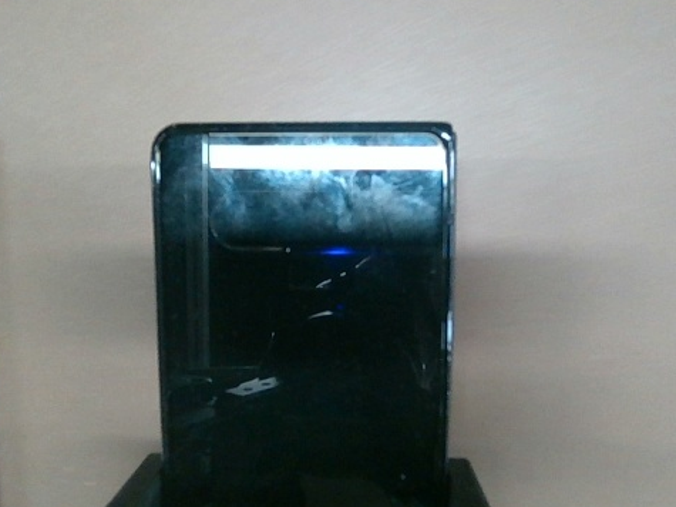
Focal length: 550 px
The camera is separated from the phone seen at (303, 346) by 12.4 cm.
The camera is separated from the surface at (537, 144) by 15.8 cm.
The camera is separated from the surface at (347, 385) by 12.4 cm.
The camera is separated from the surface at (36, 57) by 16.9 cm.
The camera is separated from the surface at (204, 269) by 12.3 cm.
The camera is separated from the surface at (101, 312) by 17.4 cm.
